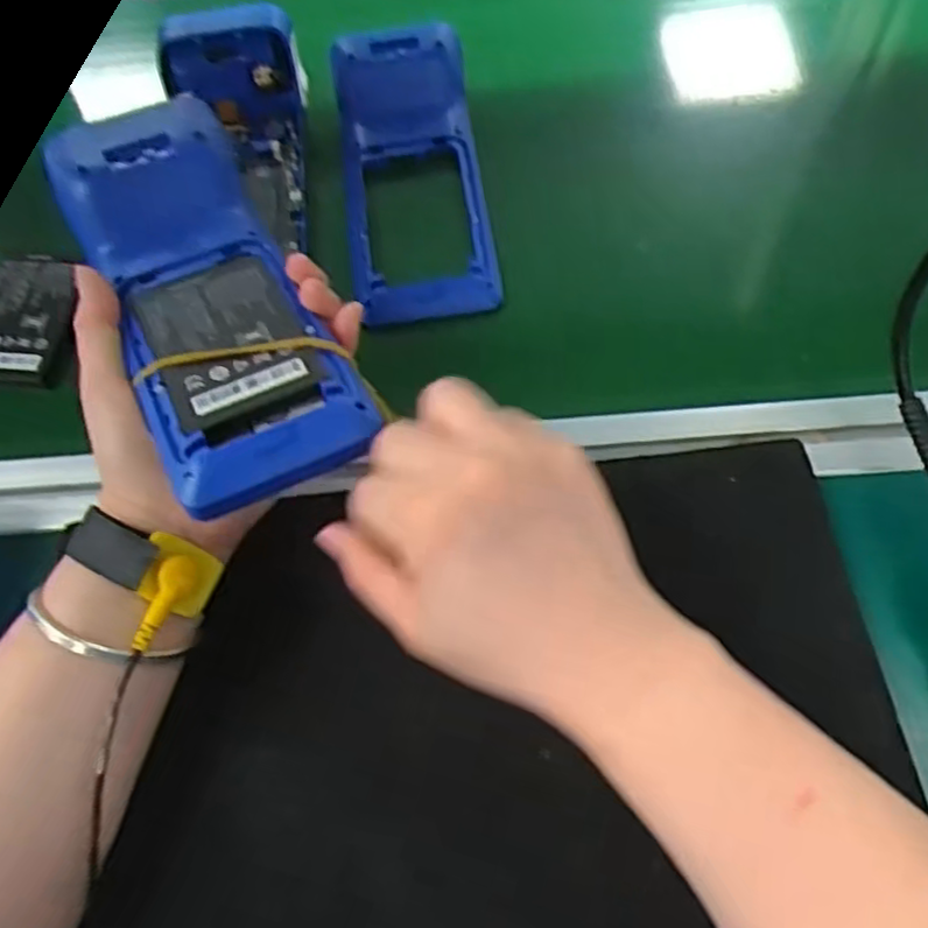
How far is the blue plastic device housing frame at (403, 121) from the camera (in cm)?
48.3
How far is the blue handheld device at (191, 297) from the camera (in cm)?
35.0
